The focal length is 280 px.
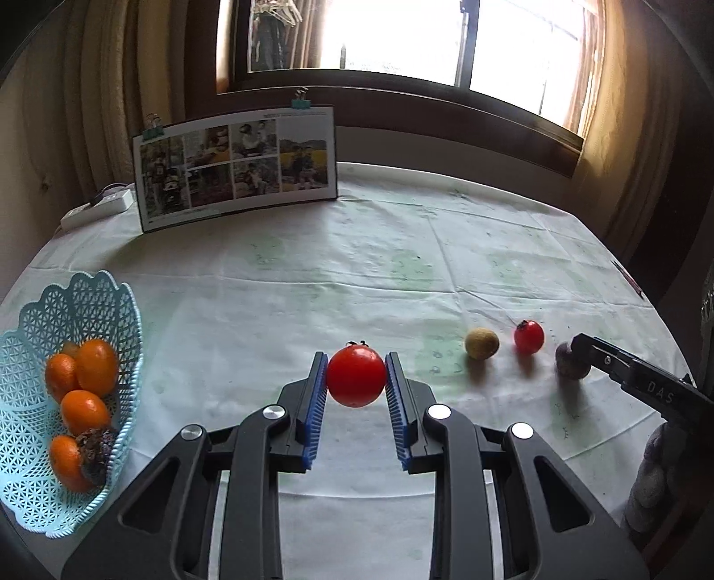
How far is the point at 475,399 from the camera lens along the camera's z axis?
6.82 inches

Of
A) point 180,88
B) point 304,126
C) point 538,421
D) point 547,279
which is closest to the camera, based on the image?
point 538,421

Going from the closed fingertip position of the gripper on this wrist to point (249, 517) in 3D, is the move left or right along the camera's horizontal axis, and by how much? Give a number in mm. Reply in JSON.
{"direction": "left", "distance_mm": 21}

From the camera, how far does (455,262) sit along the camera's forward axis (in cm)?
29.7

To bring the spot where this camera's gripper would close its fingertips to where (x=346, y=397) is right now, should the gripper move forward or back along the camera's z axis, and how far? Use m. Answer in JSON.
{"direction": "back", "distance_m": 0.020}

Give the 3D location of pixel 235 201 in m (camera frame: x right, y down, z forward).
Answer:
(-0.163, -0.126, 0.339)

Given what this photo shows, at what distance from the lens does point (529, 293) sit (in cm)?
26.9

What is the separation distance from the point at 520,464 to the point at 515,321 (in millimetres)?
220

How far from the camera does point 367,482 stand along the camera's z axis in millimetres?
130

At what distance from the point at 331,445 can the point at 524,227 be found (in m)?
0.450

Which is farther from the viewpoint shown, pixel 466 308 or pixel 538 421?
pixel 466 308

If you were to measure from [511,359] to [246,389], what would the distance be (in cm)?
20.9

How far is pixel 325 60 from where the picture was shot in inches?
26.45

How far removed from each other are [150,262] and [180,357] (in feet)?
0.516

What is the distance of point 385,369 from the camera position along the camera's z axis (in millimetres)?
113

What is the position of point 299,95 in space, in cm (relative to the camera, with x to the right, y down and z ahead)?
(-7.7, -27.8, 30.9)

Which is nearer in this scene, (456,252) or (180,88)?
(456,252)

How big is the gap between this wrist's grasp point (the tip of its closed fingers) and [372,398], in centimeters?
2.3

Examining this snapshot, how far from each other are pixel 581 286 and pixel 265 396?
1.353ft

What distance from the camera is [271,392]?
16.7cm

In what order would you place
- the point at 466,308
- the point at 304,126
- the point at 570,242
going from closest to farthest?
the point at 466,308 → the point at 304,126 → the point at 570,242

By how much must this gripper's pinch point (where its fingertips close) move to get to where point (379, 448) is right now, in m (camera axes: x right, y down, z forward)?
(0.015, 0.059, 0.016)

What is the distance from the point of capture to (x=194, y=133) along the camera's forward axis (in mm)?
276

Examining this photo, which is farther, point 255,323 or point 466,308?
point 466,308

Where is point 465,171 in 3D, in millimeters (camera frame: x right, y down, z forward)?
(328, -357, 709)

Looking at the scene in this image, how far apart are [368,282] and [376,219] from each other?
129mm

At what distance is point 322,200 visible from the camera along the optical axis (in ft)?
1.262
